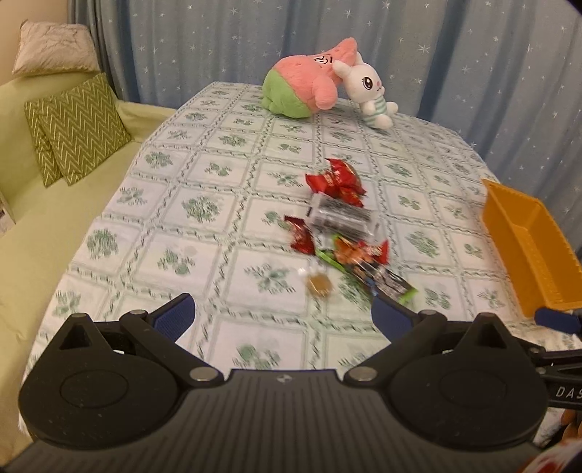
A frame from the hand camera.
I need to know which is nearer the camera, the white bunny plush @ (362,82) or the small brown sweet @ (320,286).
the small brown sweet
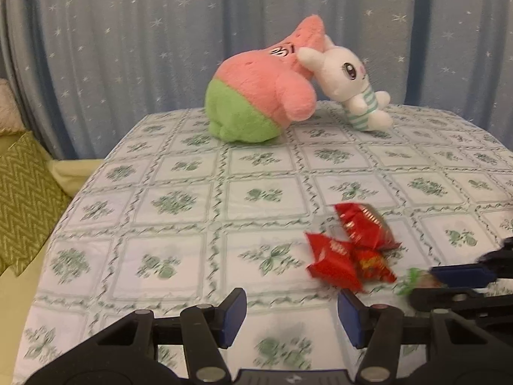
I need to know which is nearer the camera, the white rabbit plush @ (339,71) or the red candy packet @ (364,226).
the red candy packet
